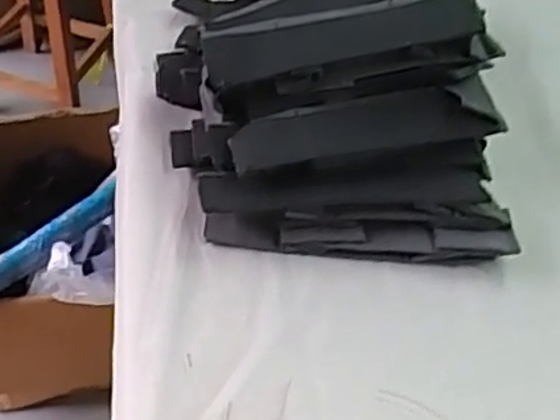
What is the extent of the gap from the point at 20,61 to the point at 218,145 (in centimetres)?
153.1

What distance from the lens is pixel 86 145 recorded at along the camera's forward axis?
1.344 meters

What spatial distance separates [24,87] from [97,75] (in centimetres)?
19.6

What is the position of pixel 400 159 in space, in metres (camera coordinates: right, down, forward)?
(0.080, -0.034, 0.523)

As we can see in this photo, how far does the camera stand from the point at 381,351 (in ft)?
1.520

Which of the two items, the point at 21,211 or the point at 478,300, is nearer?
the point at 478,300

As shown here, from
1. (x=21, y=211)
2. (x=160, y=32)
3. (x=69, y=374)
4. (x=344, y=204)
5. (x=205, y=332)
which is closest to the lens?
(x=205, y=332)

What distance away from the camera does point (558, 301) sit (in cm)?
49.9

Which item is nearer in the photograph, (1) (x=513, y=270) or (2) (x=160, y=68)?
(1) (x=513, y=270)

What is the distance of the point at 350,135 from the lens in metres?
0.520

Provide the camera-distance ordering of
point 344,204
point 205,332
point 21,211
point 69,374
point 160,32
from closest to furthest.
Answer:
point 205,332
point 344,204
point 160,32
point 69,374
point 21,211

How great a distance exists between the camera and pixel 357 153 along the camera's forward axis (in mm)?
513

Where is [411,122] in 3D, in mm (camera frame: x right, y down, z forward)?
(88, -59, 534)

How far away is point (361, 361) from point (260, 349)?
59 mm

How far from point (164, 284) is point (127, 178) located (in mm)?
99

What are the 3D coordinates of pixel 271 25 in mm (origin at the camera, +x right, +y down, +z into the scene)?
(-6, -126, 537)

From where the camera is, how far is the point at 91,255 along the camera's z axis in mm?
1192

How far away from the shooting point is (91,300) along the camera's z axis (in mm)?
1015

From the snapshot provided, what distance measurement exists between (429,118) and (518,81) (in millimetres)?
137

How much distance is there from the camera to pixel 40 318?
1.031m

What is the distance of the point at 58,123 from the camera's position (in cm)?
131.1

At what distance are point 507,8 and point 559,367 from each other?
2.146 ft

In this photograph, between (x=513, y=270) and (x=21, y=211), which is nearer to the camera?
(x=513, y=270)
